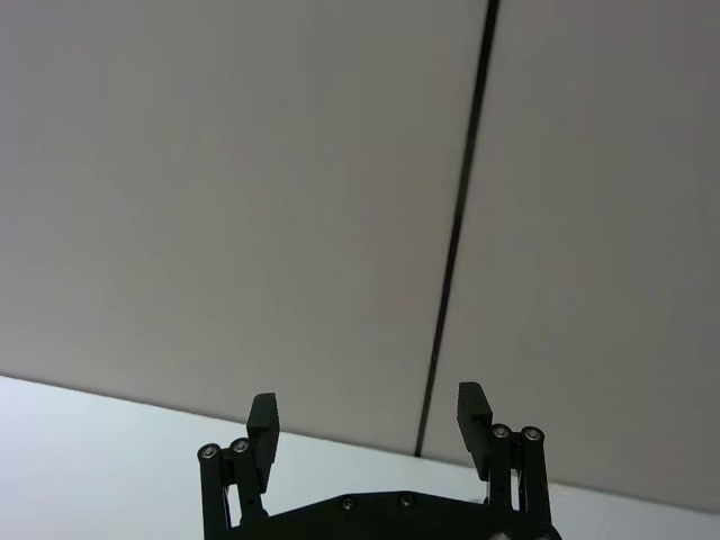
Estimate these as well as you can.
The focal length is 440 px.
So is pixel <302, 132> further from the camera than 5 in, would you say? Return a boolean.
true

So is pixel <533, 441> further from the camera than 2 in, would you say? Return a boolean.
true

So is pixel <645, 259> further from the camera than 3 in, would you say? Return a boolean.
true

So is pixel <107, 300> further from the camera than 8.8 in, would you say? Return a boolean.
true

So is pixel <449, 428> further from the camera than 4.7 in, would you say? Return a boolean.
true

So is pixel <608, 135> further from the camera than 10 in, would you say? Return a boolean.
false

